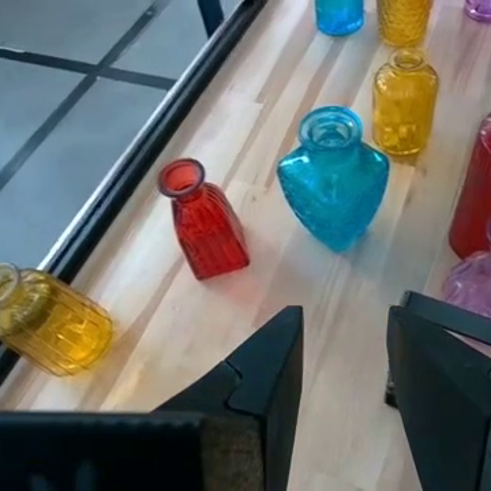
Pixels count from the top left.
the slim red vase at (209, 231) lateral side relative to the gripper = left
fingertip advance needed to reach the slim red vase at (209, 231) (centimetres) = 25
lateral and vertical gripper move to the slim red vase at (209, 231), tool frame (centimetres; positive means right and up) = (-9, -5)
